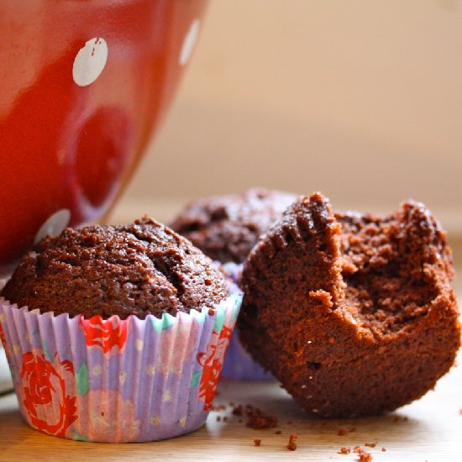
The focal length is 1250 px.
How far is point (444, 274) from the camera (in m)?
0.343
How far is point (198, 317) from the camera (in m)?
0.320
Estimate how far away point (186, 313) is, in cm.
31.9
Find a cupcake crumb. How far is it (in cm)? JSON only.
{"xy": [259, 418], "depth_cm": 33.6}
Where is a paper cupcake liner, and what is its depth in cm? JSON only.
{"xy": [235, 349], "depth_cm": 38.5}
